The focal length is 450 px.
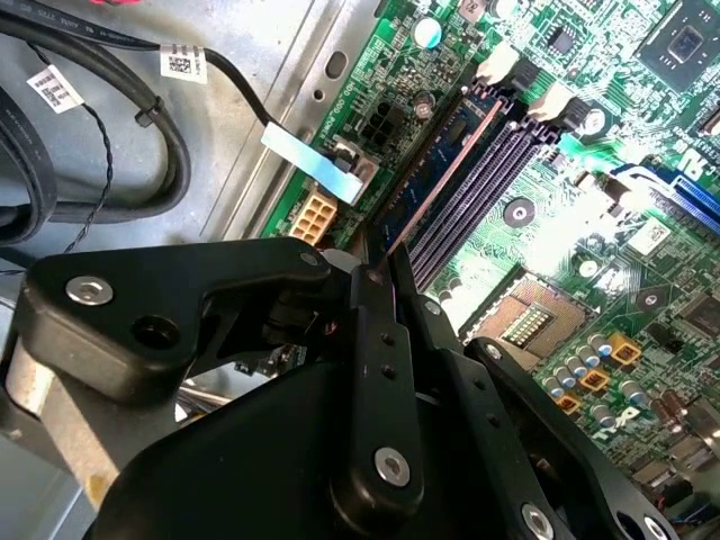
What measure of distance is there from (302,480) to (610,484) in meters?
0.063

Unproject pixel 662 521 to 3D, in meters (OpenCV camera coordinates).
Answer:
(0.057, 0.048, 0.083)

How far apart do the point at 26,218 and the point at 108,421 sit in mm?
129

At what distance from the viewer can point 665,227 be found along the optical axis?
172 millimetres

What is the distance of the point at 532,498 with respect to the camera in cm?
6.9

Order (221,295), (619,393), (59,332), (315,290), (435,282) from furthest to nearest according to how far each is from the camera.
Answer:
1. (619,393)
2. (435,282)
3. (315,290)
4. (221,295)
5. (59,332)

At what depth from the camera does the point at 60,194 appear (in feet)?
0.574

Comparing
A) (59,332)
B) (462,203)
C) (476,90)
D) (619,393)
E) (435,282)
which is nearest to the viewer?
(59,332)

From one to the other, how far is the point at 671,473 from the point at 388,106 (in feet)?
0.791

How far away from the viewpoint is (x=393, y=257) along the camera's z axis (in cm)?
14.4

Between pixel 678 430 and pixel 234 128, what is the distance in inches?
9.63

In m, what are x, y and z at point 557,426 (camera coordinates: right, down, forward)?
(0.044, 0.035, 0.099)

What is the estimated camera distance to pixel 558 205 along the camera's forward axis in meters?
0.167

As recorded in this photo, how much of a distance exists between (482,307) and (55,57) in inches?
7.12

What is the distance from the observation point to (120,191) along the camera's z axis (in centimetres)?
17.8

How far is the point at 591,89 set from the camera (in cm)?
14.8

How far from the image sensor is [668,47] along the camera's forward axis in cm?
14.2

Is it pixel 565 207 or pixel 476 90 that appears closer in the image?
pixel 476 90

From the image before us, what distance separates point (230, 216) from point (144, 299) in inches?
4.48

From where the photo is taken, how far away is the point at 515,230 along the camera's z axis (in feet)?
0.565

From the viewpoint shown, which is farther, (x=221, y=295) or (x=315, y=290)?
(x=315, y=290)

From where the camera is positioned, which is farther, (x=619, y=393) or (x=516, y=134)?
(x=619, y=393)

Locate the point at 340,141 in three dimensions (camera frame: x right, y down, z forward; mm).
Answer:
(-6, -44, 151)
